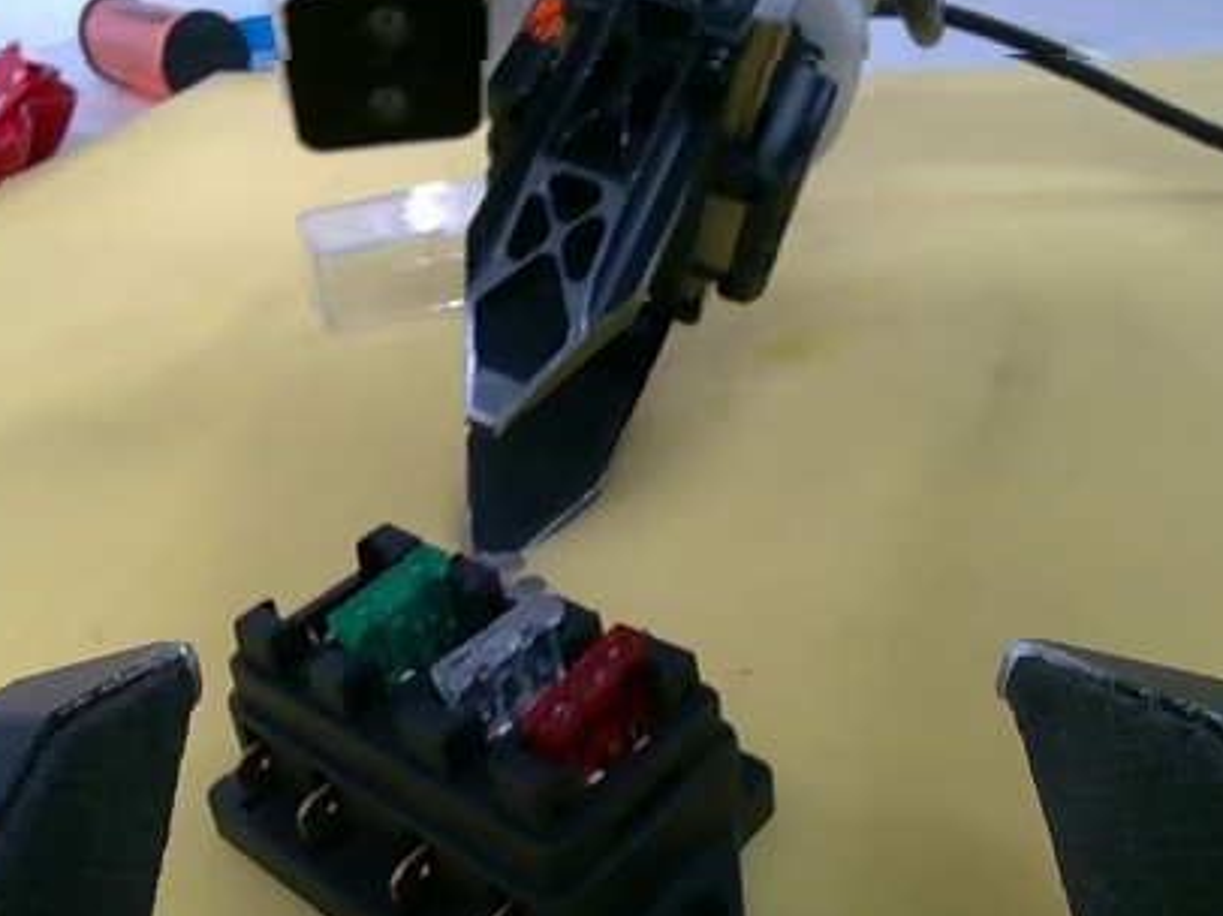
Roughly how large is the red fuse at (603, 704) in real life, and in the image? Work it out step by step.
Actual span: about 1.6 cm
Endpoints: (550, 758), (646, 662)
Span in pixels = sqrt((646 - 550)^2 + (758 - 662)^2) = 136 px
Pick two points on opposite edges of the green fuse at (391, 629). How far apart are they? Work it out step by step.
Actual span: about 1.4 cm
Endpoints: (360, 653), (447, 588)
Span in pixels = sqrt((447 - 360)^2 + (653 - 588)^2) = 109 px
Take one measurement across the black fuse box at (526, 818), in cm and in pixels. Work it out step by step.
Actual span: about 7.3 cm
Endpoints: (233, 693), (743, 911)
Span in pixels = sqrt((743 - 233)^2 + (911 - 693)^2) = 555 px
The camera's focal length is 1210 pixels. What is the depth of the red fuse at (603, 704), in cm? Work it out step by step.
Distance = focal length * actual span / span in pixels = 1210 * 1.6 / 136 = 14.2 cm
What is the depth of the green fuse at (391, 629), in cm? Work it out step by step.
Distance = focal length * actual span / span in pixels = 1210 * 1.4 / 109 = 15.5 cm
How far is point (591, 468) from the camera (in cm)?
22.2
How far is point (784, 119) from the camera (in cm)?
21.7
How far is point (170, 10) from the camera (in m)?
0.64
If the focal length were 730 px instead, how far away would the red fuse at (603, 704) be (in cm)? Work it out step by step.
Distance = focal length * actual span / span in pixels = 730 * 1.6 / 136 = 8.6 cm
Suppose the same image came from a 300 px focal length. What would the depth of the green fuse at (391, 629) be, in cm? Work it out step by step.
Distance = focal length * actual span / span in pixels = 300 * 1.4 / 109 = 3.9 cm
